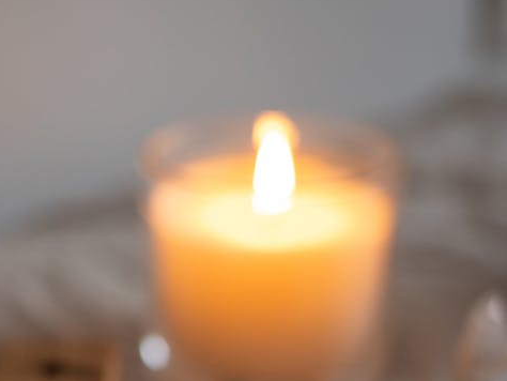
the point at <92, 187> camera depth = 774 millimetres
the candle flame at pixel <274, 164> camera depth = 572 millimetres
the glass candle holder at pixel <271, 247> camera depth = 570 millimetres
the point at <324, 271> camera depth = 574 millimetres
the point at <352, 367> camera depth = 603 millimetres
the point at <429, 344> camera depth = 633 millimetres
